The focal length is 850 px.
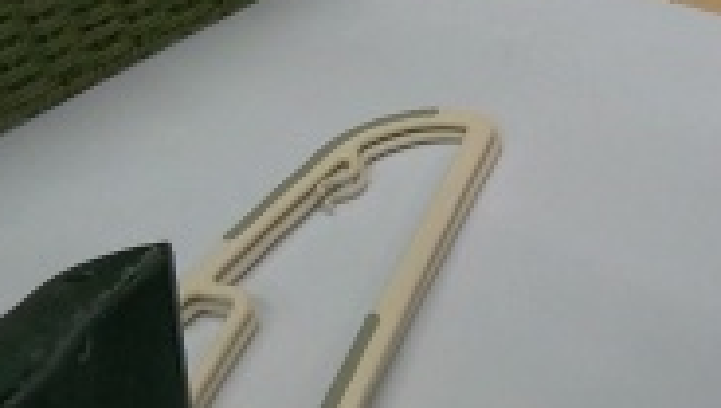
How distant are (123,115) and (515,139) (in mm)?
205

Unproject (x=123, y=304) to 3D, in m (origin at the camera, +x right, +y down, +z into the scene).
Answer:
(-0.022, 0.009, 0.083)

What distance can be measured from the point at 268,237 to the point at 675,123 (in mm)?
191

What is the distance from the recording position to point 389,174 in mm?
387

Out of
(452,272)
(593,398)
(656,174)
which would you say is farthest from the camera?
(656,174)

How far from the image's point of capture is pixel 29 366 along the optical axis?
72mm

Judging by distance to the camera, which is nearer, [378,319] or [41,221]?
[378,319]

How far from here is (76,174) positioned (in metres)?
0.426

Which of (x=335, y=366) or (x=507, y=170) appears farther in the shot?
(x=507, y=170)

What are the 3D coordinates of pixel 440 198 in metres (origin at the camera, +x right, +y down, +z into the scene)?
(0.035, -0.002, 0.358)

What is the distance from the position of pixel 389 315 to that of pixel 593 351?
0.074m

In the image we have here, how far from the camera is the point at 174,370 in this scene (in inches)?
3.62

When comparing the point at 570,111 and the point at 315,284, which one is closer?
the point at 315,284

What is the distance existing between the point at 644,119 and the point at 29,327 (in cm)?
35.2

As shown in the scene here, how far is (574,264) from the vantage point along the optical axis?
32.2 centimetres

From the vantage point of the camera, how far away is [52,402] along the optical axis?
73 millimetres

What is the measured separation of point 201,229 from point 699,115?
230 millimetres

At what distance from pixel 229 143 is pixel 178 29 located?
0.117m

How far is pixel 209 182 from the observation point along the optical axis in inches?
15.86

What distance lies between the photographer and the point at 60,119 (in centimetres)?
46.6

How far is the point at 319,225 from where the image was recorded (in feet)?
1.206

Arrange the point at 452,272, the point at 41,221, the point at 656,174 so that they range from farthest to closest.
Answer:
the point at 41,221, the point at 656,174, the point at 452,272

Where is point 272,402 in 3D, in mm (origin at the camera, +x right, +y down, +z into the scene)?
(-29, 68, 297)
